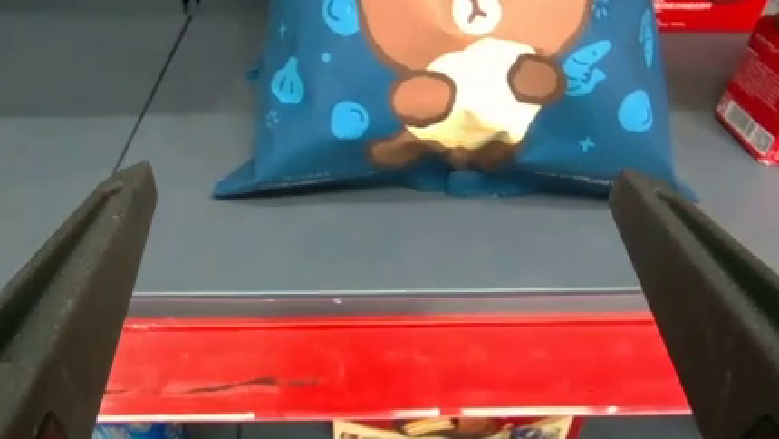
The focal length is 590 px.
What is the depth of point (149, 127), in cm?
32.4
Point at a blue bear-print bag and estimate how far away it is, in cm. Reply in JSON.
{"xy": [462, 77], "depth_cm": 23.3}
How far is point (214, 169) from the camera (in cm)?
29.2
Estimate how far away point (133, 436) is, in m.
0.554
